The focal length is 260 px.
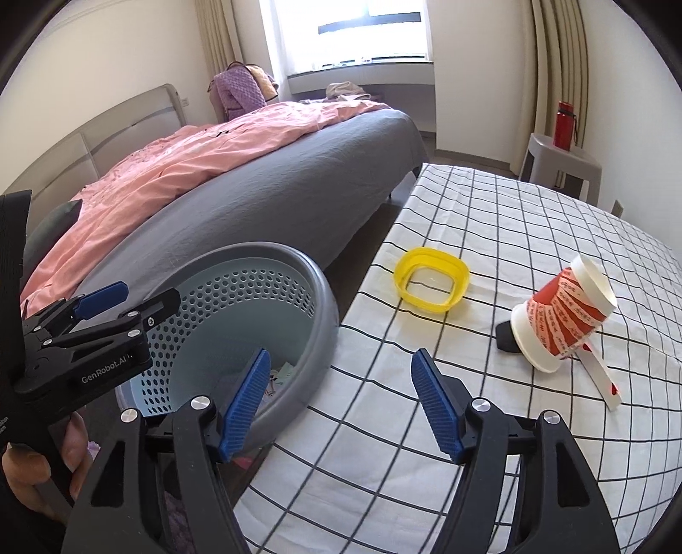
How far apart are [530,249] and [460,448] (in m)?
0.317

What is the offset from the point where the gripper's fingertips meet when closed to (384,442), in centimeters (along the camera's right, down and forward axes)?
(2.9, 7.3, 2.8)

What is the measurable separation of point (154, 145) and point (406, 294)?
7.146 feet

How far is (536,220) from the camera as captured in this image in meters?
0.320

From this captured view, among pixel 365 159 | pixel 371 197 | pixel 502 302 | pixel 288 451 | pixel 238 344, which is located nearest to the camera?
pixel 288 451

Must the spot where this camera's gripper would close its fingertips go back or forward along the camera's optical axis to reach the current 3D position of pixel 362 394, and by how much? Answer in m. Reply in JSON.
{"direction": "forward", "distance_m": 0.056}

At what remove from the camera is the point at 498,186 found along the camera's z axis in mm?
404

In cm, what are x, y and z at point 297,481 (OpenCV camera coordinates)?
(-2.9, 13.2, 13.8)

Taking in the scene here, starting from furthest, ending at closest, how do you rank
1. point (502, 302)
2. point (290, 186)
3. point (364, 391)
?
point (290, 186), point (502, 302), point (364, 391)

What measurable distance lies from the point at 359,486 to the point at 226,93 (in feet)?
6.743

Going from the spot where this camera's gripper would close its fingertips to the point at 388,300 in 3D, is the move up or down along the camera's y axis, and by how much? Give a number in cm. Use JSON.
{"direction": "up", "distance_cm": 2.3}

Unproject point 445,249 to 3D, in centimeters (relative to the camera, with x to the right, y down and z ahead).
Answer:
(12.3, -4.2, 29.1)

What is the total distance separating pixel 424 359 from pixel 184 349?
35.2 cm

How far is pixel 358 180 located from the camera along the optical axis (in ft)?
2.260

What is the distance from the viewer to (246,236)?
435mm

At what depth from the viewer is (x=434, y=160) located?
5.346 ft

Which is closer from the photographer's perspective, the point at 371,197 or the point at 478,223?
the point at 478,223

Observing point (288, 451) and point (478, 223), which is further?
point (478, 223)

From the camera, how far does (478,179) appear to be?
1.404 ft

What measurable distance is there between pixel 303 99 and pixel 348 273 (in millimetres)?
2152

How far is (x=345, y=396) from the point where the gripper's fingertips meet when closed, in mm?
72

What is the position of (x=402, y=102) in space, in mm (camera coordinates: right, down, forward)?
(544, -1631, 1879)

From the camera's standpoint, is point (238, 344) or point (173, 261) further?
point (238, 344)

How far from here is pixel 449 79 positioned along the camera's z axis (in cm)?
124.3

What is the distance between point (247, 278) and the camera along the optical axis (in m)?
0.347

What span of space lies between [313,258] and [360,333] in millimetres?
409

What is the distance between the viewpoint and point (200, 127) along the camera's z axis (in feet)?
4.890
